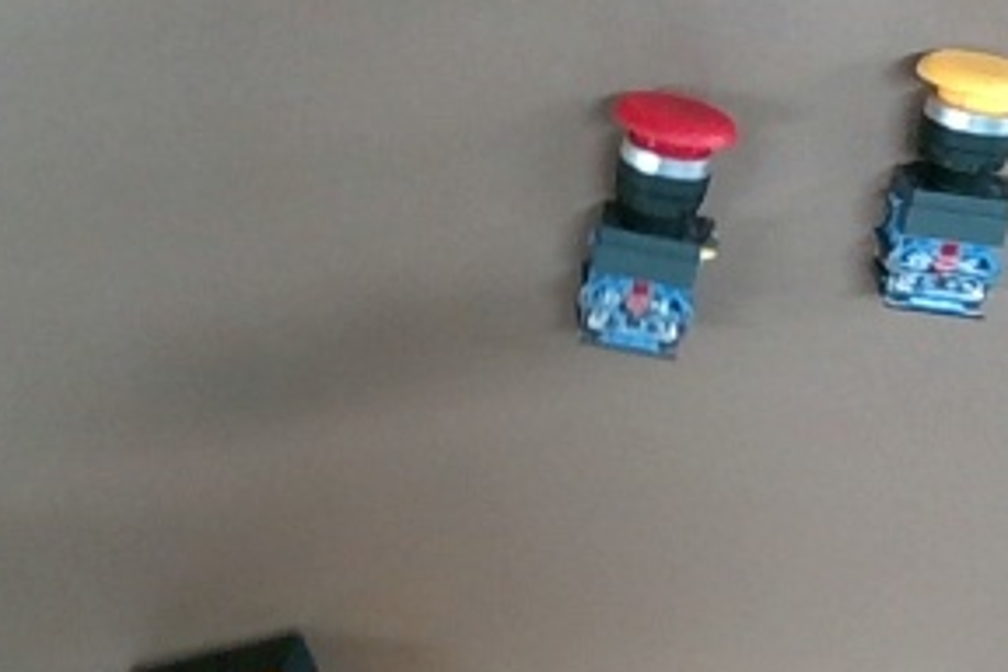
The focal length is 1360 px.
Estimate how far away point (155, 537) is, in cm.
48.8
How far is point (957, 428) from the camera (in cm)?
47.2
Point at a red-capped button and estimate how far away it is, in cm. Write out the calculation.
Location: (673, 127)
Edge pixels: (624, 126), (736, 126)
Size in the image = 736 − 624 = 112 px
True size ≈ 3.5 cm
Distance = focal length × true size ÷ size in the image = 1360 × 3.5 ÷ 112 = 42.5 cm
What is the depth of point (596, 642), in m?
0.506
